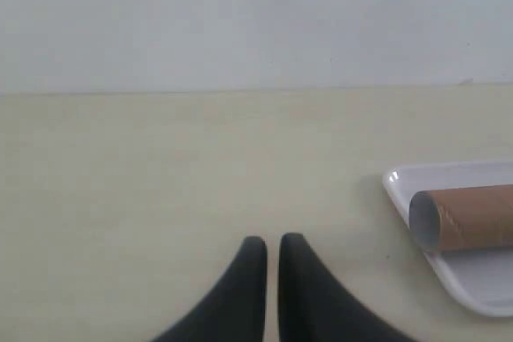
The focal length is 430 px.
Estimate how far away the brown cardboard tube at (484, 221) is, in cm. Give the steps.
Real size ≈ 5.0 cm
Opposite edges: (482, 187), (486, 247)
Apparent size = sqrt((486 - 482)^2 + (247 - 187)^2) = 60 px
Distance = focal length * real size / apparent size = 430 * 5.0 / 60 = 35.8 cm
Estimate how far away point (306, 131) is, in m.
0.569
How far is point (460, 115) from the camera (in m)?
0.602
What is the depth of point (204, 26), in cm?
63.1
